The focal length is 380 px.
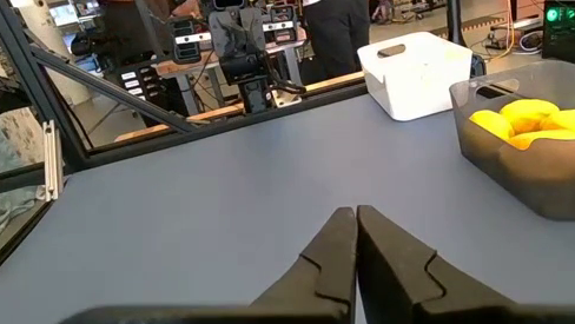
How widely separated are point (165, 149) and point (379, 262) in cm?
74.2

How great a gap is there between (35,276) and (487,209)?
1.645ft

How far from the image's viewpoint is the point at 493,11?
4.261 m

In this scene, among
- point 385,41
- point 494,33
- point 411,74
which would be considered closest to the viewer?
point 411,74

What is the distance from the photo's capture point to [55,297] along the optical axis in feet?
1.342

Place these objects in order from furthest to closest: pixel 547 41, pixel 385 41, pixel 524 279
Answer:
pixel 547 41, pixel 385 41, pixel 524 279

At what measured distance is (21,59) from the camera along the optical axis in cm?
69.4

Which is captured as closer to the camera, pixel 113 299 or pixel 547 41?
pixel 113 299

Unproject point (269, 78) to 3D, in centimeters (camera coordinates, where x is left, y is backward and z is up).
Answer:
(3.6, -78.4, 17.1)

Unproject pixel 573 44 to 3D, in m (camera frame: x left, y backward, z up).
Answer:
(-2.631, -3.312, 1.087)

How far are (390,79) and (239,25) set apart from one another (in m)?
0.287

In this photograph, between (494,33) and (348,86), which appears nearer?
(348,86)

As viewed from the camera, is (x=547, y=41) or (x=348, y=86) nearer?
(x=348, y=86)

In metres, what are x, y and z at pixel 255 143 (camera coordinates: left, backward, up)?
(0.055, -0.669, 0.033)

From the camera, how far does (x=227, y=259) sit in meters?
0.382

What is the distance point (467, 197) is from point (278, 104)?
0.489 m

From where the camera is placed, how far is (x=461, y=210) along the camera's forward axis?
36.4 cm

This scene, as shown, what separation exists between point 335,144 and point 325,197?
0.151 meters

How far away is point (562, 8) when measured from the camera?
129.84 inches

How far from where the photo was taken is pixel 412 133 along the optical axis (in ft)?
1.794

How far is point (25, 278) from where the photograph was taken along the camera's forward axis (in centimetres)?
46.0

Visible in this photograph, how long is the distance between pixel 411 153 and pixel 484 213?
0.519 ft

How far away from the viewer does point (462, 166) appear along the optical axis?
1.422 feet
